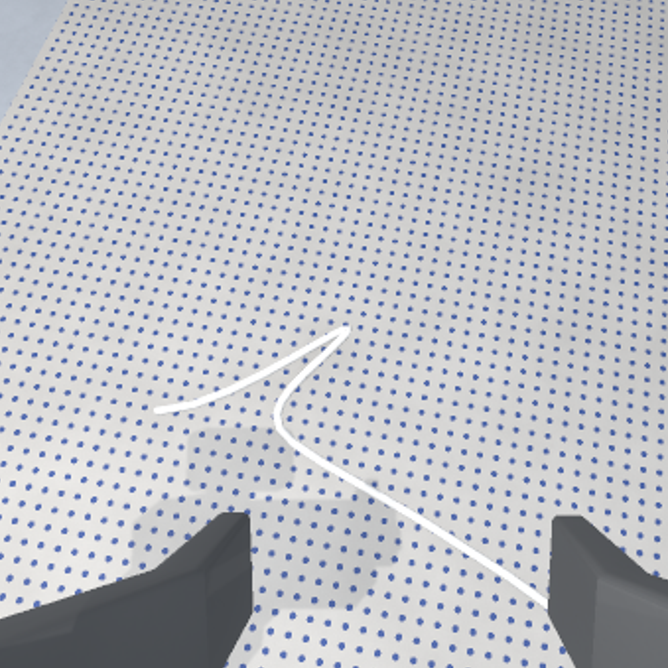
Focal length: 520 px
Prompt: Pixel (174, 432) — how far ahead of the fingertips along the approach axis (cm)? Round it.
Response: 20 centimetres

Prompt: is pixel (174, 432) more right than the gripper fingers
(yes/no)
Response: No

